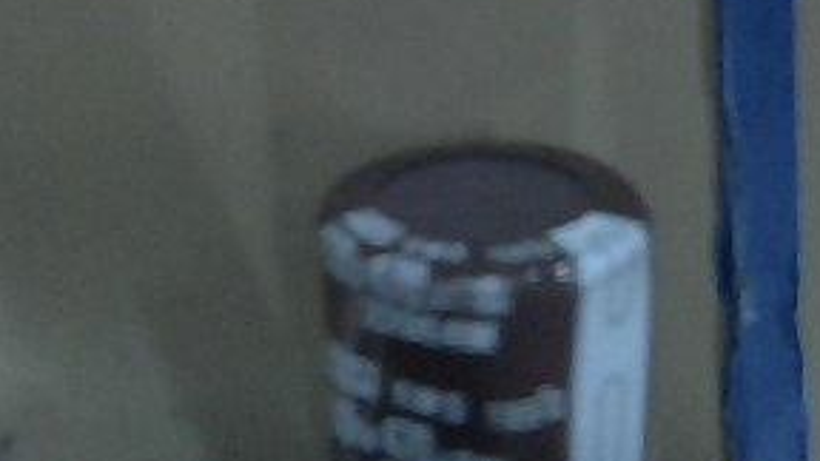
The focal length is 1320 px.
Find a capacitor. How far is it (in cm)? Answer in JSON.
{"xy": [482, 266], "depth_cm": 11.3}
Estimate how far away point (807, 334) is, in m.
0.15
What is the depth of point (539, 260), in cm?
11.4
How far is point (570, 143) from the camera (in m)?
0.14
